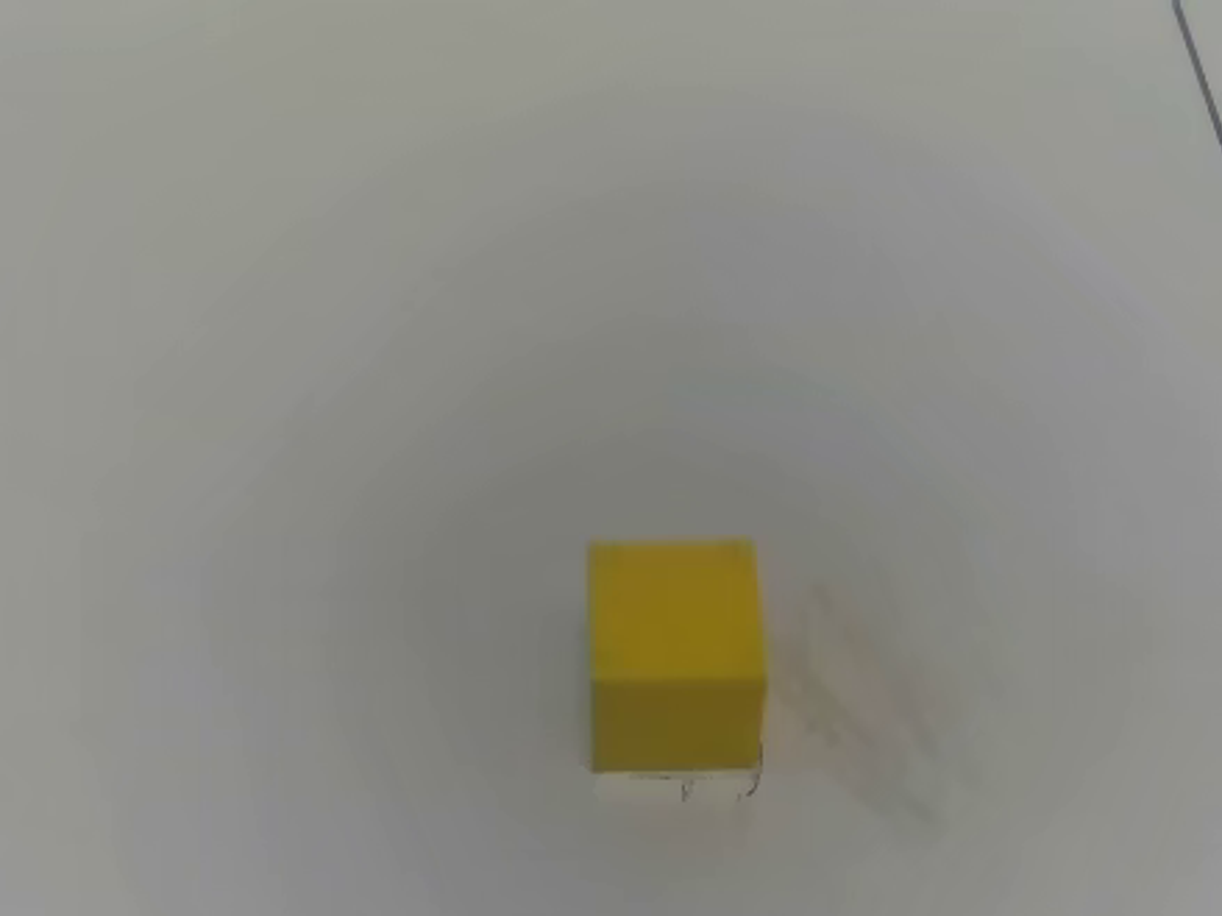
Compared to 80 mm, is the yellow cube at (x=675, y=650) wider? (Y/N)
N.

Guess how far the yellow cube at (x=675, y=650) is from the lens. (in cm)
36.6 cm, roughly.

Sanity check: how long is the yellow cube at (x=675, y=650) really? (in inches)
Best guess, 2.2 in.

